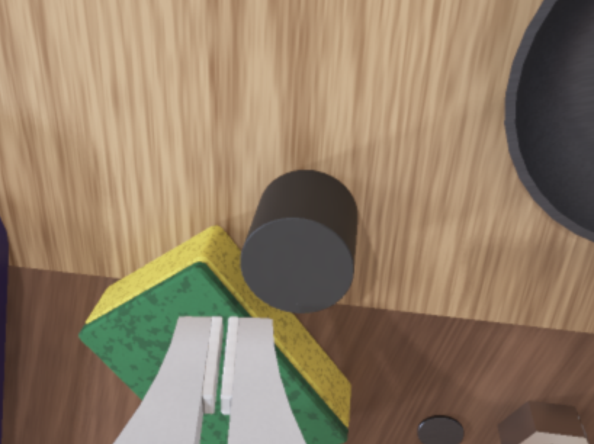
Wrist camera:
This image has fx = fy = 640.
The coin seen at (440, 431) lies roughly 7.2 inches from the fingertips.
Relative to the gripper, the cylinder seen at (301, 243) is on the right.
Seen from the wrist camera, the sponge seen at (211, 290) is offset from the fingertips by 0.5 inches to the left.
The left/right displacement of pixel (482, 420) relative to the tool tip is 3.8 inches to the right.
